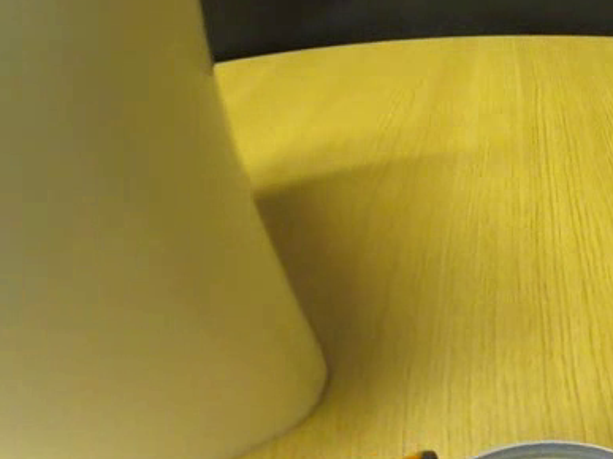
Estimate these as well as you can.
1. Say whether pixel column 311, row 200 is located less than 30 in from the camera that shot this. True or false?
True.
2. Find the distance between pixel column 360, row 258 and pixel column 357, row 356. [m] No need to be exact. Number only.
0.07
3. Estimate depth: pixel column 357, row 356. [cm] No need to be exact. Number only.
22
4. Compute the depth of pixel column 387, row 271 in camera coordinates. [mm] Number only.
254
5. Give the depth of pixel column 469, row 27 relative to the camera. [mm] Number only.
542
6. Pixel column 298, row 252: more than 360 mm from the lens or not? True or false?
False.
